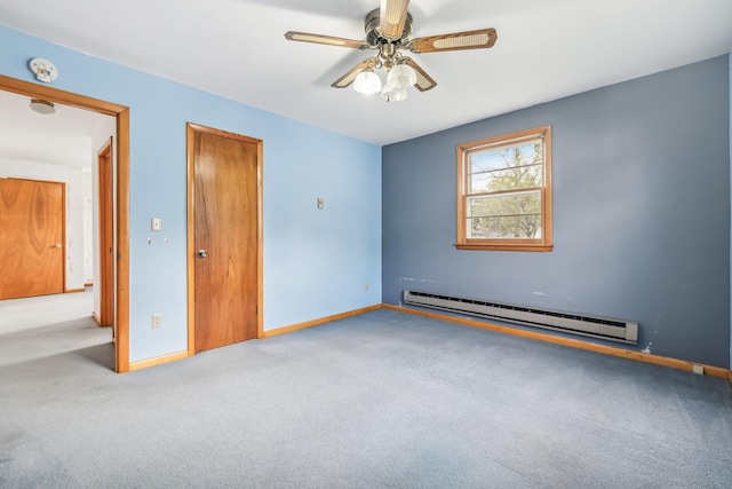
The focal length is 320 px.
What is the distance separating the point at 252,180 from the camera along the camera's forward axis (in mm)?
3426

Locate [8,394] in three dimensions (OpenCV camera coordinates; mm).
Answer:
(-2500, 1048, 2221)

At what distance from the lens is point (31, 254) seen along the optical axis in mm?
5691

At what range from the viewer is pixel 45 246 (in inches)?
231

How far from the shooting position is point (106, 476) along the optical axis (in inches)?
57.5

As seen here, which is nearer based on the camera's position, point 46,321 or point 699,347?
point 699,347

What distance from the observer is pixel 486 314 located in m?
3.81

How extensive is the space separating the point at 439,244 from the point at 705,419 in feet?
9.26

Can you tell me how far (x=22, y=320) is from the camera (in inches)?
164

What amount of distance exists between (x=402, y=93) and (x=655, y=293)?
278 cm

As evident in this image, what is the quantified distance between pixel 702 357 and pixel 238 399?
142 inches

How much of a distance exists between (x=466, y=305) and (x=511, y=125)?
2181 mm

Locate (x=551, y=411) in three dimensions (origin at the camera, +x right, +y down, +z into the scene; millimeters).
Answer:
(1181, 1061, 2018)

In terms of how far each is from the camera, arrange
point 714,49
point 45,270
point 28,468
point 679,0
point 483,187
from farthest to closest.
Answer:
point 45,270 > point 483,187 > point 714,49 > point 679,0 > point 28,468

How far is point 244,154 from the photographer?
337 cm

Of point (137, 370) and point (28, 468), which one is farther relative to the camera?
point (137, 370)

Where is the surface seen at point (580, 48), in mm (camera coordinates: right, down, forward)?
(1600, -1459, 2369)

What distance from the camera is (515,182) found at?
3.66 meters

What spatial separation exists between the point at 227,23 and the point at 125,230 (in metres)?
1.80

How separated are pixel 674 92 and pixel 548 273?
1857 millimetres

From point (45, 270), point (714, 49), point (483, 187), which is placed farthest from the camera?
point (45, 270)

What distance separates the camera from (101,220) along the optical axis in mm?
3939
